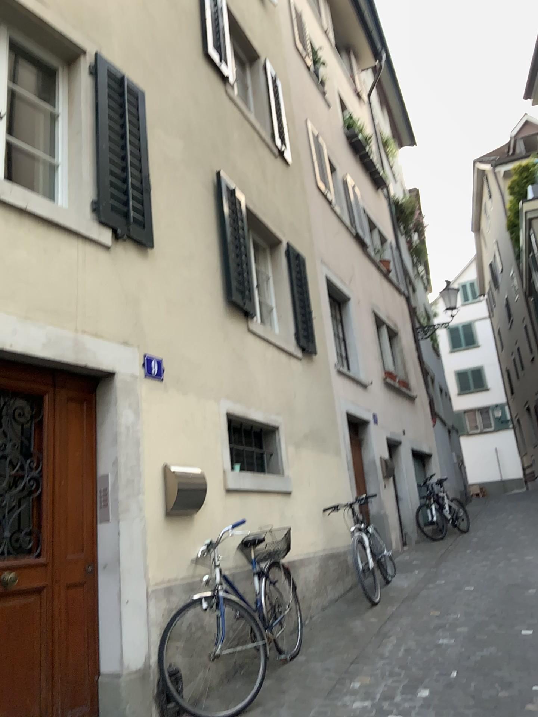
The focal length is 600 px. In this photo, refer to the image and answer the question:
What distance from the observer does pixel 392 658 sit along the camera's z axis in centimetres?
417

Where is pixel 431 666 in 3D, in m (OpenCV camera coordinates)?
(1.06, 2.03, 3.94)

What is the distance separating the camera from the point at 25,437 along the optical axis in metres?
3.38

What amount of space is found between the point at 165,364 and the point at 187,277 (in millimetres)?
883

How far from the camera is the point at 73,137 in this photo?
4.14 meters

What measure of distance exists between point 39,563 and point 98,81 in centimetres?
326

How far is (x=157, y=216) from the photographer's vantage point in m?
4.57

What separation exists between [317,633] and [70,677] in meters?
2.34

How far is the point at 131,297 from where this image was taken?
4113 mm

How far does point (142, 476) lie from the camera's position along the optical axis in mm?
3809

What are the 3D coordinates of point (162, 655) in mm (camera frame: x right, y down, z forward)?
(-627, 1744, 3506)

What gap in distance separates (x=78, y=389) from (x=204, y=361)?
129 cm

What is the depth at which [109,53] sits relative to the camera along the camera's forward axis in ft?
14.7

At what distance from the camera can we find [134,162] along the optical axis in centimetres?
438

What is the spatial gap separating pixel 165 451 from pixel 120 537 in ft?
2.28

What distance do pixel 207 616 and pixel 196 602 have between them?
222 mm

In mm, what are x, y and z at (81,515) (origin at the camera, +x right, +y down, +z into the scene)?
(-1117, 940, 3557)

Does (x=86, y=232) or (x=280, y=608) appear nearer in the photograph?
(x=86, y=232)

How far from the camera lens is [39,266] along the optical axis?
3.47 metres
